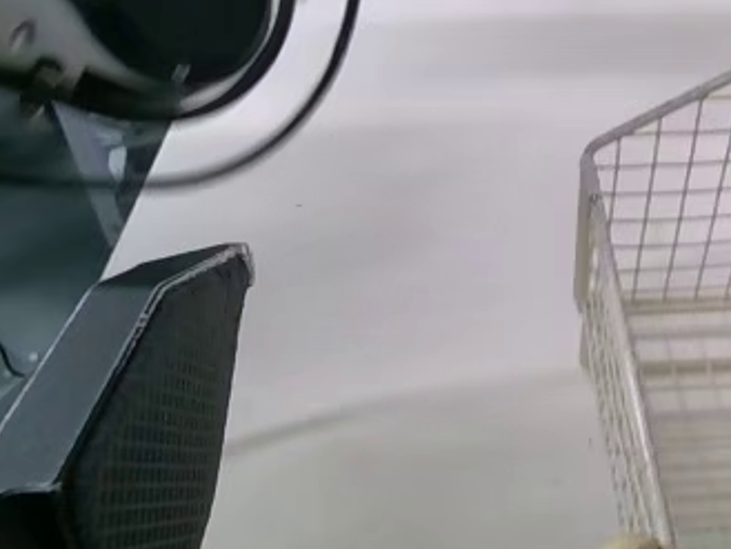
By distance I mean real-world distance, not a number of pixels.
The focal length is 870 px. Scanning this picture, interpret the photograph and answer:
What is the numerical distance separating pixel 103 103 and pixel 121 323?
22.1 cm

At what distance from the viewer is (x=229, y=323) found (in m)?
0.098

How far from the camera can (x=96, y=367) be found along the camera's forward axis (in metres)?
0.071

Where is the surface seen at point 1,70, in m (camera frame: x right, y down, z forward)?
(-0.106, -0.060, 0.268)

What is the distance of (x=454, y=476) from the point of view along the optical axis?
1.036ft

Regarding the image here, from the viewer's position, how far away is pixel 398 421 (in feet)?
1.107

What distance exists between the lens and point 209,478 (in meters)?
0.089

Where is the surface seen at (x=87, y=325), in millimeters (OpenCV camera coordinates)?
(-23, 4, 76)

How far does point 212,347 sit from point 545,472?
242mm

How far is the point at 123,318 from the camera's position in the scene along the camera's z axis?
77mm

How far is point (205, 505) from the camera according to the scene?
88 mm

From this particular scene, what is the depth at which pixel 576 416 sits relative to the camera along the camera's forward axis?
1.067 ft

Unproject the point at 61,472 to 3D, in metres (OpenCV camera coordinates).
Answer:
(-0.021, 0.013, 0.063)

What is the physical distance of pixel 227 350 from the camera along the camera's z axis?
0.096m
